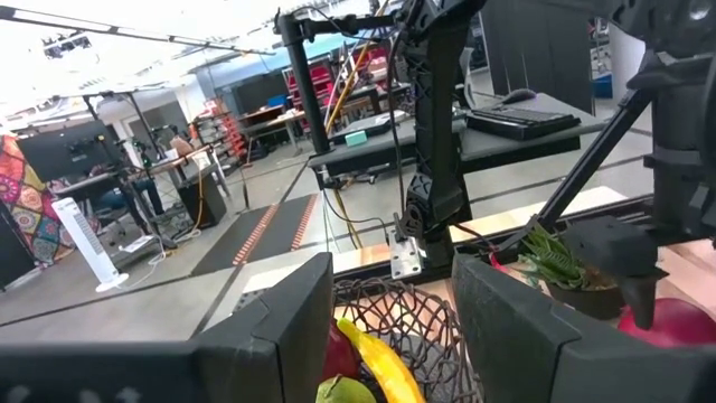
**how far away is pixel (x=196, y=227) from the camera in this shot
Use a full sentence.**
Pixel (x=196, y=227) lies at roughly 12.6 ft from the camera.

**Check which of pixel (x=106, y=49) and pixel (x=65, y=299) is farther from the camera. Use a full sentence.**
Ranking pixel (x=106, y=49) and pixel (x=65, y=299) by depth, the farther comes out as pixel (x=106, y=49).

**Estimate the distance from the camera to pixel (x=163, y=259). Use a full sentence.**
The estimated depth of pixel (x=163, y=259) from the camera is 11.2 ft.

**What's the camera's distance to pixel (x=388, y=134)? Use a full sentence.**
Pixel (x=388, y=134) appears at a camera distance of 3.5 ft.

**what is distance of pixel (x=172, y=33) to the camera
Use a full sentence.**
The estimated depth of pixel (x=172, y=33) from the camera is 13.8 ft.

